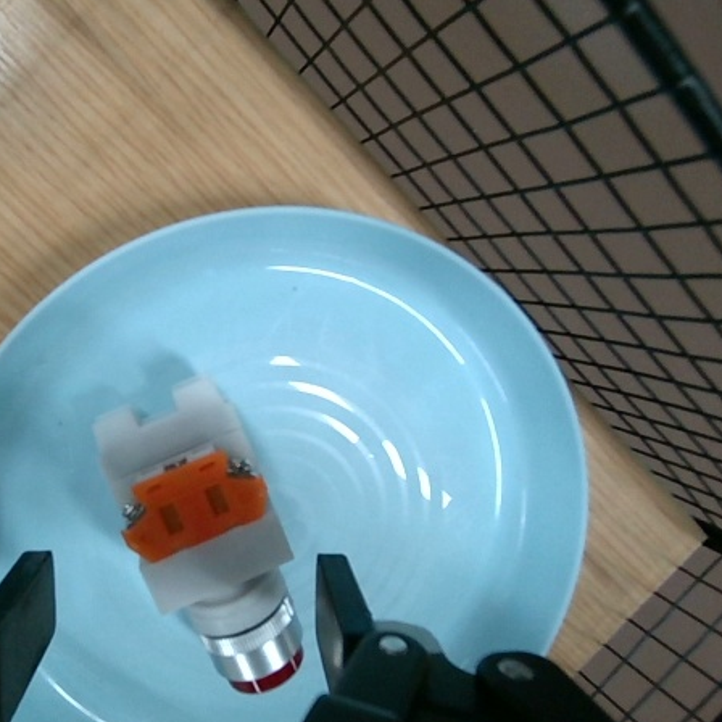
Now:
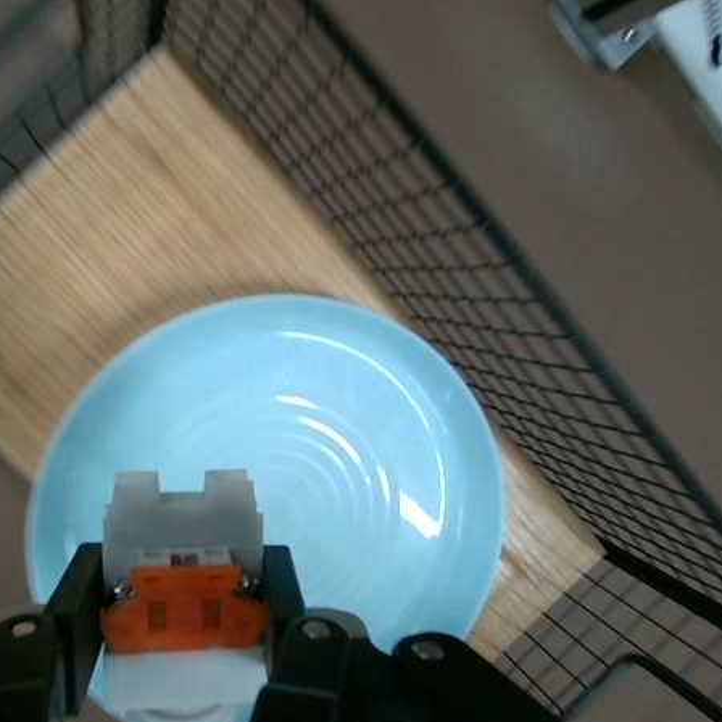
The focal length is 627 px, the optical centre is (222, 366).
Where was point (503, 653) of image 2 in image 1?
[579, 673]
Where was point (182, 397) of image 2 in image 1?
[138, 365]
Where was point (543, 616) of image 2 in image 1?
[630, 624]
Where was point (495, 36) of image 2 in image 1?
out of view
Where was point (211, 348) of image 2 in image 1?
[174, 294]
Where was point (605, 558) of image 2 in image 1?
[706, 545]
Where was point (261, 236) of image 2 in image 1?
[235, 131]
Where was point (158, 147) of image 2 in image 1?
[78, 5]
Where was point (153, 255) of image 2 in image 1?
[83, 165]
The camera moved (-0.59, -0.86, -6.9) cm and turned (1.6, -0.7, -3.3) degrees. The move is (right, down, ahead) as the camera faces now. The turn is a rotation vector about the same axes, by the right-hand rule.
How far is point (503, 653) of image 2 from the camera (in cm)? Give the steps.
Match in image 1: (579, 673)
Lens distortion: small
Without the rotation = (579, 673) rotated by (-1.6, 0.7, 3.3) degrees = (575, 718)
Shift in x = 575 − 503 = 72 px
Pixels from centre = 575 − 222 = 353 px
Depth = (focal length × move right − pixels from centre × move ahead) / shift = (627 × (-0.59) − 353 × (-6.9)) / 72 = (-369.93 − (-2435.7)) / 72 = 2065.77 / 72 = 28.7 cm
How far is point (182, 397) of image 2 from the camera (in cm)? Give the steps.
Match in image 1: (138, 365)
Lens distortion: small
Without the rotation = (138, 365) rotated by (-1.6, 0.7, 3.3) degrees = (145, 378)
Shift in x = 145 − 182 = -37 px
Pixels from centre = 145 − 222 = -77 px
Depth = (focal length × move right − pixels from centre × move ahead) / shift = (627 × (-0.59) − (-77) × (-6.9)) / (-37) = (-369.93 − 531.3) / (-37) = -901.23 / (-37) = 24.4 cm
